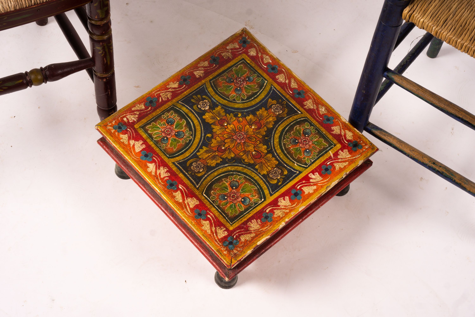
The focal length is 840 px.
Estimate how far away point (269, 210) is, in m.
1.619
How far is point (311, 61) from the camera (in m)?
2.045
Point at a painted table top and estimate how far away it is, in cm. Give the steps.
Position in the image: (236, 144)
Endpoints: (98, 125), (367, 158)
Size in the image = √((367 - 98)² + (158 - 125)²) = 271 px
Actual size ≈ 54.0 cm
Depth = focal length · actual size / size in the image = 840 · 54.0 / 271 = 167.4 cm
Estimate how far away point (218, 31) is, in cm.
208.1
